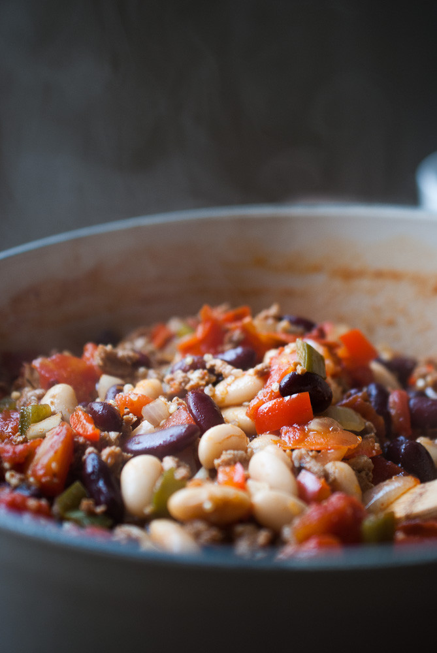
Query: How far off is the red bell pepper piece at pixel <332, 519> from whoever took this picture? Use a full sentence.
Result: Along the camera's viewing axis, the red bell pepper piece at pixel <332, 519> is 15.1 cm out.
Query: What's the camera's distance to the kidney bean at pixel <163, 441>? Use a full sentence.
Result: The camera is separated from the kidney bean at pixel <163, 441> by 17.3 cm.
Query: What's the depth to the diced tomato at pixel <317, 438>? Use a full sentence.
Result: The distance between the camera and the diced tomato at pixel <317, 438> comes out to 18.0 cm.
Query: Identify whichever of the point at <83, 269> and the diced onion at pixel <388, 492> lies farther from the camera. Use a full sentence.
Result: Of the two, the point at <83, 269> and the diced onion at pixel <388, 492>, the farther is the point at <83, 269>.
Query: Estimate the camera's range to the white bean at pixel <210, 504>. Use a full sentence.
Result: By my estimate, the white bean at pixel <210, 504> is 15.0 cm from the camera.
Query: Depth to the cooked vegetable piece at pixel <53, 460>, please. Use a full sentence.
Result: The camera is separated from the cooked vegetable piece at pixel <53, 460> by 16.6 cm.
Query: Report the depth value at the point at <28, 457>. Use a full sentence.
Result: The point at <28, 457> sits 17.1 cm from the camera.
